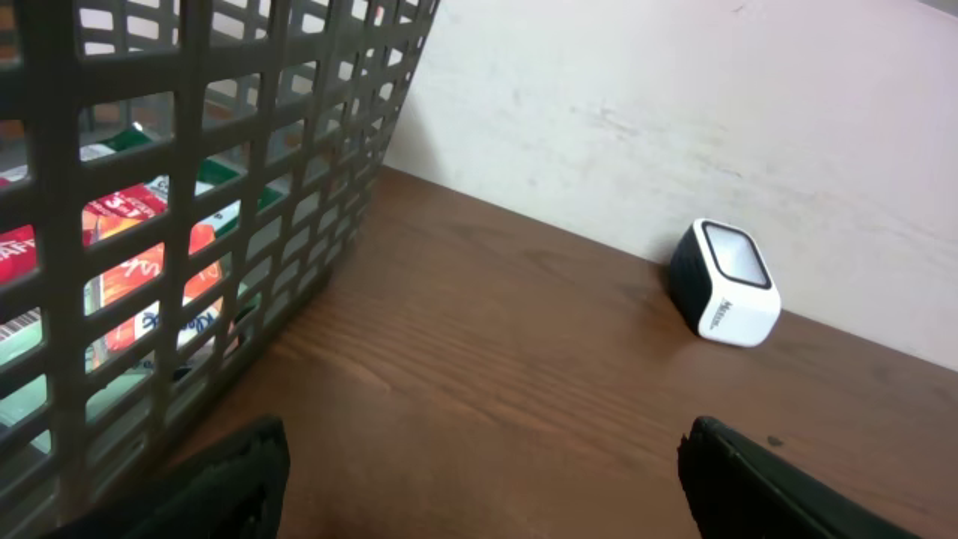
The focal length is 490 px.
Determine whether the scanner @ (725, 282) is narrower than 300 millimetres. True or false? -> True.
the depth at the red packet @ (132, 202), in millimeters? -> 290 millimetres.
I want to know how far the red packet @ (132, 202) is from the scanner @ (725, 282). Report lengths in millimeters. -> 500 millimetres.
